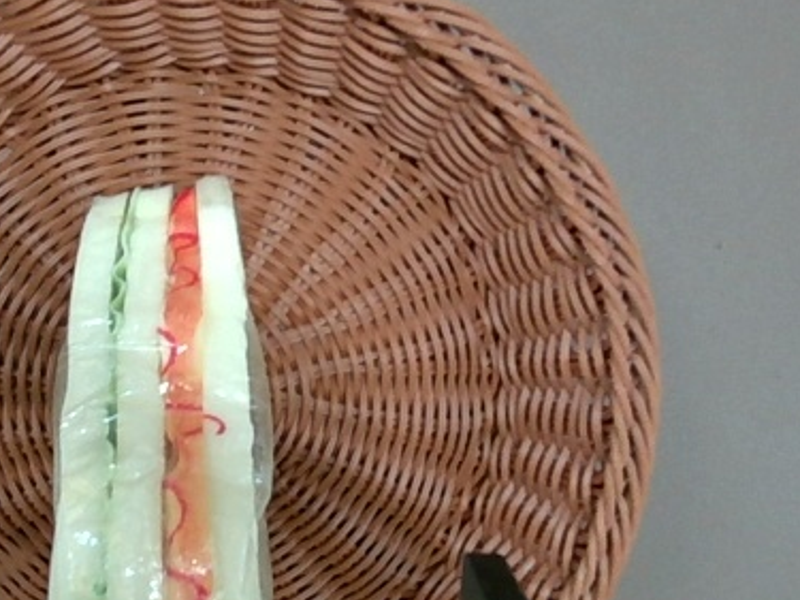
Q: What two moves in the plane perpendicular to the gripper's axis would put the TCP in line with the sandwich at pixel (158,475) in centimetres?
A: left: 1.9 cm, up: 0.3 cm
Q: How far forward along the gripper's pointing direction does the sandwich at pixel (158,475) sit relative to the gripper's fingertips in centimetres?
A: about 4.1 cm
